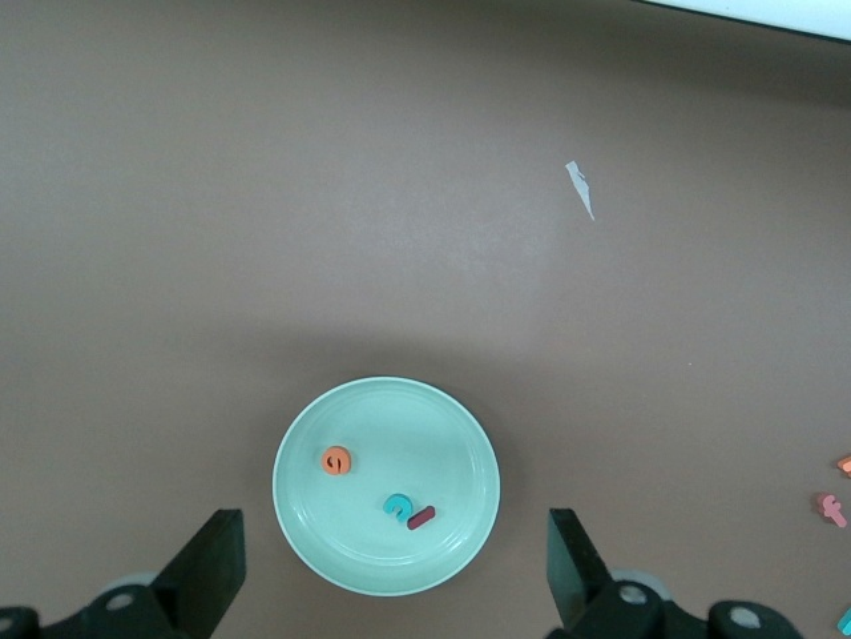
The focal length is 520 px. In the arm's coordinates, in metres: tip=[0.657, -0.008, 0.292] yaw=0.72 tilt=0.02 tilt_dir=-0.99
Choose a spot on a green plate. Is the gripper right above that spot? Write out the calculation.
Green plate: at (415, 445)
Going straight down, the gripper lands at: (419, 357)
Gap right in the picture ≈ -0.005 m
Gap up in the picture ≈ -0.079 m
Picture right, in the arm's axes = (cos(yaw), sin(yaw)) = (cos(0.72), sin(0.72)) = (0.752, 0.659)
Picture up, in the arm's axes = (-sin(yaw), cos(yaw)) = (-0.659, 0.752)
Move = gap right * picture right + gap up * picture up = -0.005 * (0.752, 0.659) + (-0.079) * (-0.659, 0.752) = (0.048, -0.063) m
New position = tip + move = (0.657, -0.008) + (0.048, -0.063) = (0.705, -0.071) m
Distance to move = sqrt(0.048^2 + (-0.063)^2) = 0.079 m
Lined up (within 0.02 m)? 0.079 >= 0.02, so no
